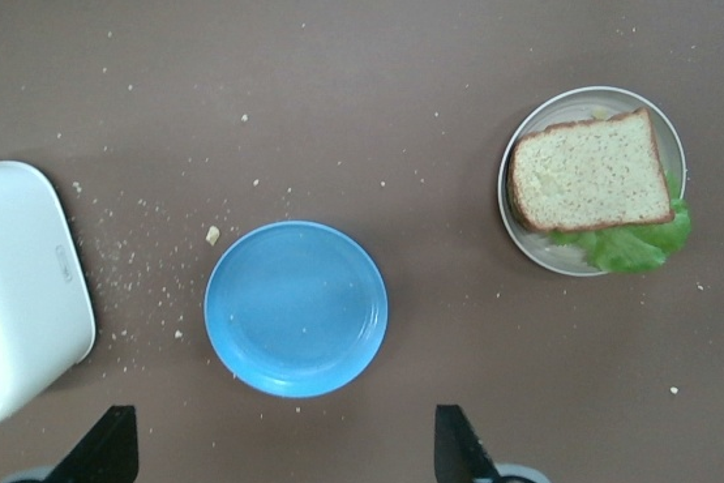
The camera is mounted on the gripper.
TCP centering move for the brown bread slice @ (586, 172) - 0.271 metres to the right / 0.084 metres up.
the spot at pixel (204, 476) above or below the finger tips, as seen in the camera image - Below.
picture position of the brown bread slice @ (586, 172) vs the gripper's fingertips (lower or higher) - Higher.
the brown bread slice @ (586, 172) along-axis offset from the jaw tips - 0.338 metres.
